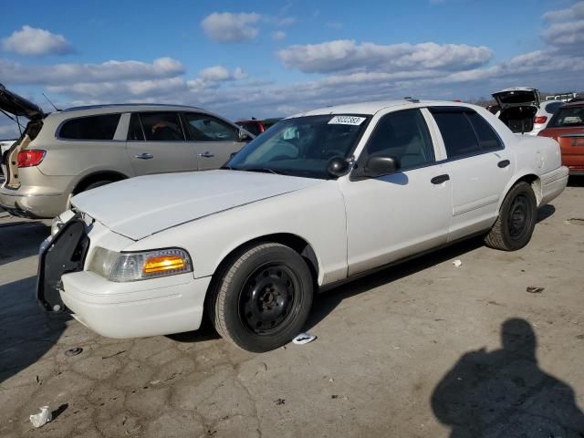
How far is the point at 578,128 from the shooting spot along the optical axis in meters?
8.24

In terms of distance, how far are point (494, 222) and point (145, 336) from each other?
3.52 metres

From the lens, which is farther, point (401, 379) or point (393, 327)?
point (393, 327)

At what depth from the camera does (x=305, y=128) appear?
423cm

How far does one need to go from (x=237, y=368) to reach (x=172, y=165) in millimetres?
4714

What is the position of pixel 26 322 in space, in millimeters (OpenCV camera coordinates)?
(-2160, 841, 3918)

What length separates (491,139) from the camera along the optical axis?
4.69 metres

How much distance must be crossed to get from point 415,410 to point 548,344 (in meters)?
1.17

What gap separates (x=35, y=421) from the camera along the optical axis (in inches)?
102

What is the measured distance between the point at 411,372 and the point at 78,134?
218 inches

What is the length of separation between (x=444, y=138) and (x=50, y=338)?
3.60m

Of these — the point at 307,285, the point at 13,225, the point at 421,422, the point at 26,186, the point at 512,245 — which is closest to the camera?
the point at 421,422

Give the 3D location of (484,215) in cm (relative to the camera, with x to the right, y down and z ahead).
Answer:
(182, -3, 456)

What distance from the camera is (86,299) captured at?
273 cm

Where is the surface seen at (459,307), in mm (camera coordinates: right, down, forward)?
(1300, 691, 3746)

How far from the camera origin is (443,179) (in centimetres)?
403

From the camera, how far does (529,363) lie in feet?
9.50

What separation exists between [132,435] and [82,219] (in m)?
1.51

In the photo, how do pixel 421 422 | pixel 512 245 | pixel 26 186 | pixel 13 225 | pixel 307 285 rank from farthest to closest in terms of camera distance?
pixel 13 225, pixel 26 186, pixel 512 245, pixel 307 285, pixel 421 422

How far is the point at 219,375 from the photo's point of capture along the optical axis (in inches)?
116

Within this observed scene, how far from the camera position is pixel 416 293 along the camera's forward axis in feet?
13.4

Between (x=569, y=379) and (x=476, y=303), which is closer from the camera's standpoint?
(x=569, y=379)

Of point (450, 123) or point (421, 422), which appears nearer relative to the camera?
point (421, 422)
